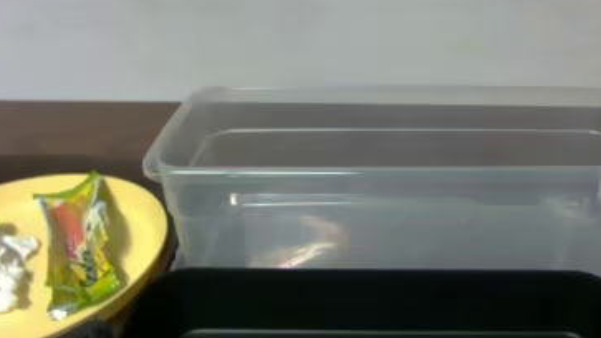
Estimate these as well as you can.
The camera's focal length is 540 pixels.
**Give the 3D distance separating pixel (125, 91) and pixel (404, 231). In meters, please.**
0.430 meters

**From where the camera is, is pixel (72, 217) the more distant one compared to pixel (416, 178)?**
yes

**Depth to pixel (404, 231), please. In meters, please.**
0.319 meters

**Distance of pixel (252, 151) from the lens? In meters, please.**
0.396 meters

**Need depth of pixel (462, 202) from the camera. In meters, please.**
0.304 meters

